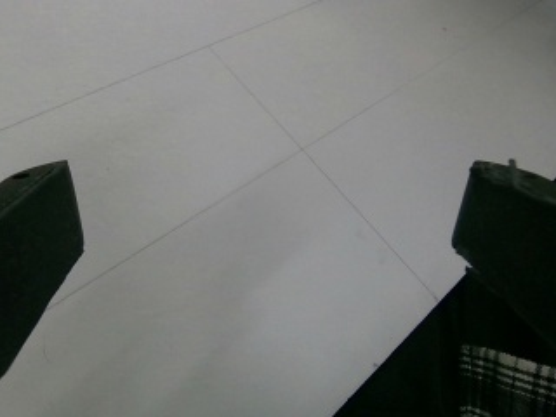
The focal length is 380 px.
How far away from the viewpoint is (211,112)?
21.6cm

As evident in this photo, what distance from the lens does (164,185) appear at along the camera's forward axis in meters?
0.188

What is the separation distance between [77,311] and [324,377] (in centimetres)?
11.1

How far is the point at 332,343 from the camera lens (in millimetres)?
177

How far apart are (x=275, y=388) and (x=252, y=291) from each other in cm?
4.3

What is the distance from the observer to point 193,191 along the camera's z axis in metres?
0.191

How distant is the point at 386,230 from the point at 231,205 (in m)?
0.086

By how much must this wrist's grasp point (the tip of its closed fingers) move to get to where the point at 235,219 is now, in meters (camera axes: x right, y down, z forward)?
(-0.017, 0.010, 0.083)

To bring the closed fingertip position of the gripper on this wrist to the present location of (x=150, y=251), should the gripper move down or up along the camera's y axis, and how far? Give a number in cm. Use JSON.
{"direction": "down", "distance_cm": 2.4}

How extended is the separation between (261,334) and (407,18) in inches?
10.48

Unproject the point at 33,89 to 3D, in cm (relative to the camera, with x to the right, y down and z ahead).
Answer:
(-13.2, -6.4, 19.1)

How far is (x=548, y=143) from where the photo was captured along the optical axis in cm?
27.9

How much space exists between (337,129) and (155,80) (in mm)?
113

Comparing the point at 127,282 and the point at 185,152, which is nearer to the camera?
the point at 127,282

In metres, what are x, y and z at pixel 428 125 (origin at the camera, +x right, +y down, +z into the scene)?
(0.098, -0.054, 0.257)

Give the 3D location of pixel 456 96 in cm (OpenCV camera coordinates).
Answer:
(12.4, -7.9, 27.6)

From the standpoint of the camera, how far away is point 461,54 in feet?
0.979

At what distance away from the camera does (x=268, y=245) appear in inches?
7.45

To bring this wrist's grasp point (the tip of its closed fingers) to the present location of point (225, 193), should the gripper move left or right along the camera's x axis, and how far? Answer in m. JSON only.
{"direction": "left", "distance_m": 0.023}

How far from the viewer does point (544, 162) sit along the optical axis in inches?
10.62

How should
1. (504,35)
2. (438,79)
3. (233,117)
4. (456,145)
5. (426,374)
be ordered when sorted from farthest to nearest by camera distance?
(504,35), (438,79), (456,145), (233,117), (426,374)

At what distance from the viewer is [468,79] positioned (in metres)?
0.288

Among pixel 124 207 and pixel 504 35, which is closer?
pixel 124 207

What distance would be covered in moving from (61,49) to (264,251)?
6.50 inches

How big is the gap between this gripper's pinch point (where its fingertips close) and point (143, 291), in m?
0.088

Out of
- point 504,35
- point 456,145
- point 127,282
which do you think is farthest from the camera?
point 504,35

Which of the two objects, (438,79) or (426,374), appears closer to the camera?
(426,374)
